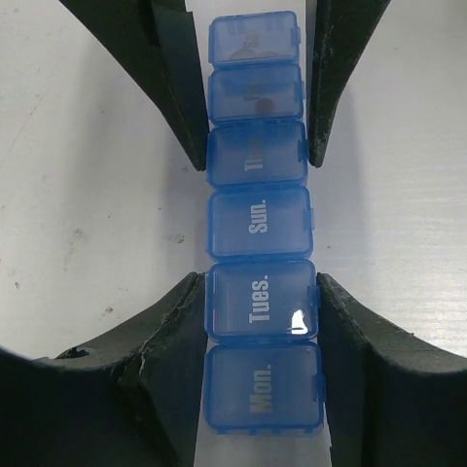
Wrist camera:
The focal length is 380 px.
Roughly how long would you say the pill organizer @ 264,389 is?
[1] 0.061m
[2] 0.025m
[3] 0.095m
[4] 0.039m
4
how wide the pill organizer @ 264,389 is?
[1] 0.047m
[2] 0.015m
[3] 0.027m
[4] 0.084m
3
